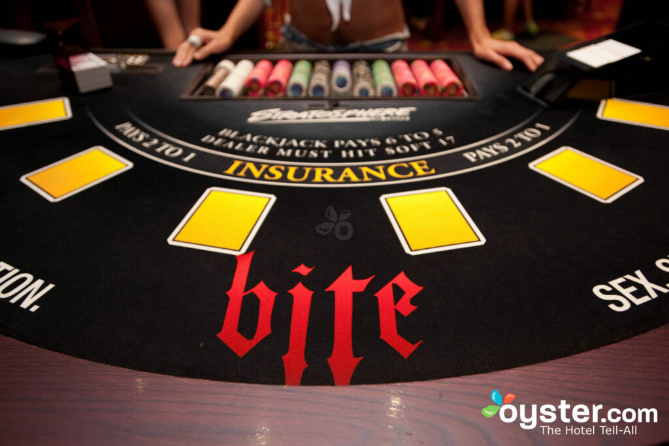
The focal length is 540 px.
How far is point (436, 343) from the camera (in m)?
0.597
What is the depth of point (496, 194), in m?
0.783
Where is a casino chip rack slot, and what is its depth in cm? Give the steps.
Location: (332, 77)
Edge pixels: (193, 79), (468, 77)
Apparent span = sqrt((468 - 193)**2 + (79 - 77)**2) = 275 px
Real span ~ 57.0 cm
Depth = focal length * real span / apparent span = 540 * 57.0 / 275 = 111.9 cm
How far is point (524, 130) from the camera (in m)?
0.936
